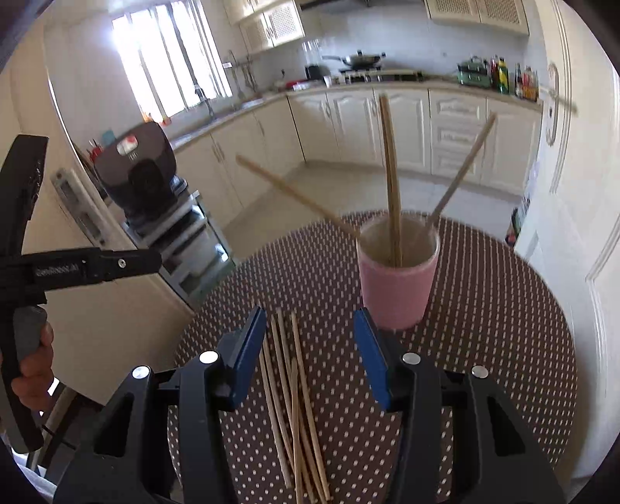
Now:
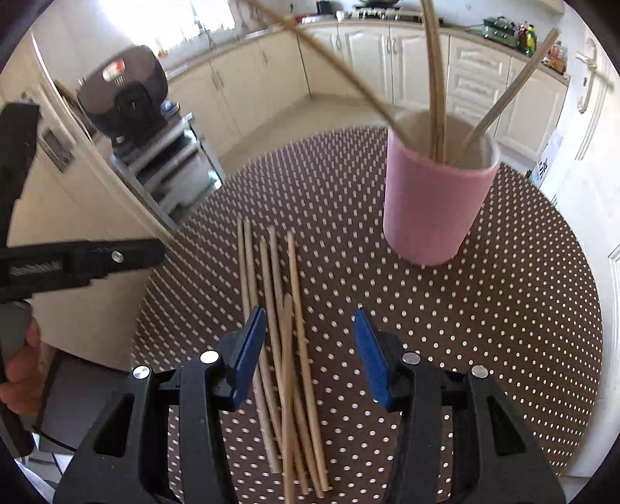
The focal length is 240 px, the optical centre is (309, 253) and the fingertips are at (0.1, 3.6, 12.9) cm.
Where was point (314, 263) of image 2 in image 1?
[312, 334]
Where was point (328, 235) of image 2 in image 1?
[321, 313]
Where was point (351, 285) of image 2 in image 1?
[340, 349]
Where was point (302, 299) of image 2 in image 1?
[304, 363]
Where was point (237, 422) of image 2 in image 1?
[258, 452]
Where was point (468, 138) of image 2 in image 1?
[417, 235]
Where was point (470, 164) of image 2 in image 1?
[419, 255]
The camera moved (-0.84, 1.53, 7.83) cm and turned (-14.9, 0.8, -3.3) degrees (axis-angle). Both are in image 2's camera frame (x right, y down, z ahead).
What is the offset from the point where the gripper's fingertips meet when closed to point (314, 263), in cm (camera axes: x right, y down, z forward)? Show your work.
Same point in image 1: (312, 334)
Lens distortion: small
With the camera's turn undone = (312, 334) rotated by (14.9, -0.8, 3.3) degrees = (306, 269)
Parallax in x = 306 - 314 = -8 px, too small to triangulate
Estimated depth: about 22.0 cm
Right of the camera = (x - centre x) * depth / focal length = (314 - 309) * 22.0 / 240 = 0.5 cm
Down from the camera = (y - centre y) * depth / focal length = (263 - 253) * 22.0 / 240 = 0.9 cm
From the fingertips = (right, down, depth) - fingertips = (0.5, 0.9, 22.0) - (0.1, 3.6, 12.9) = (0.4, -2.7, 9.1) cm
If I closed now, would that point be between the fingertips? no
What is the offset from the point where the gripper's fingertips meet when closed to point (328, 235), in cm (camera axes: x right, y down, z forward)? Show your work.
Same point in image 1: (321, 313)
Lens distortion: too large to triangulate
Estimated depth: about 23.4 cm
Right of the camera = (x - centre x) * depth / focal length = (328 - 309) * 23.4 / 240 = 1.9 cm
Down from the camera = (y - centre y) * depth / focal length = (235 - 253) * 23.4 / 240 = -1.8 cm
From the fingertips = (right, down, depth) - fingertips = (1.9, -1.8, 23.4) - (0.1, 3.6, 12.9) = (1.8, -5.4, 10.5) cm
If I closed now, would that point be between the fingertips? no
